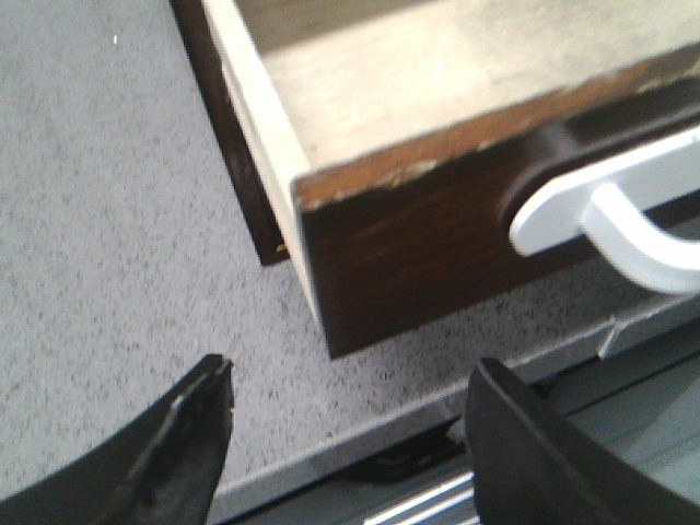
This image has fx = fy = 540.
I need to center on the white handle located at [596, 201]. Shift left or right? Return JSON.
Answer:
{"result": "right"}
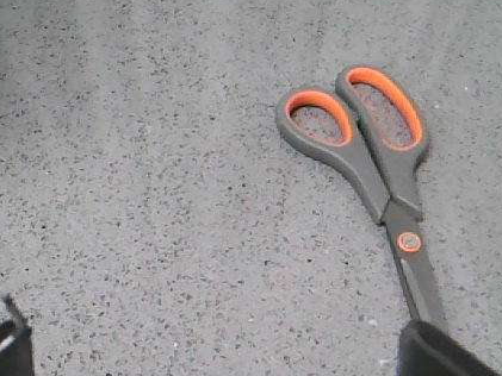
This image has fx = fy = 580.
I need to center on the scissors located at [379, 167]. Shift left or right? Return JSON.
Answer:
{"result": "right"}
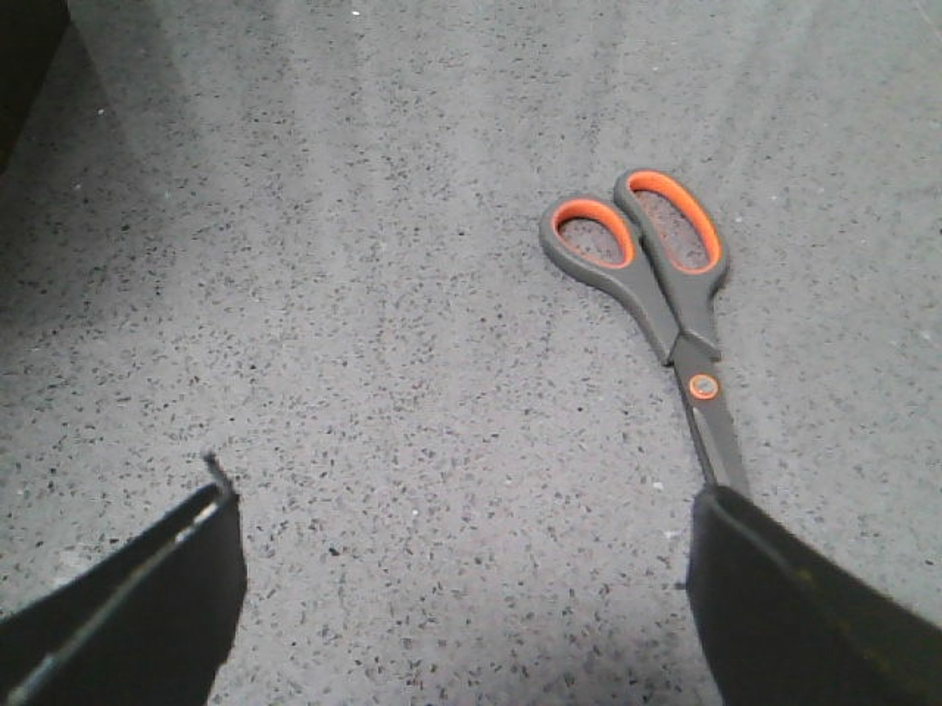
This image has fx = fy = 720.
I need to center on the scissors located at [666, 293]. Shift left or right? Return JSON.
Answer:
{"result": "right"}
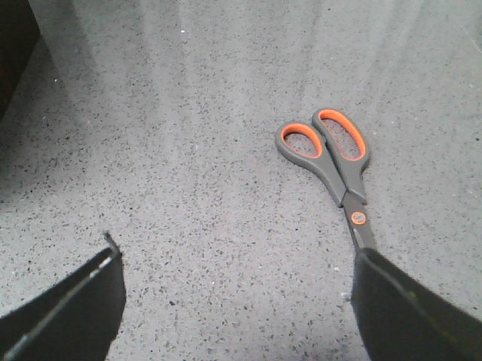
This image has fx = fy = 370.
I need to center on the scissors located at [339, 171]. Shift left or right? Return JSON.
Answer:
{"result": "right"}
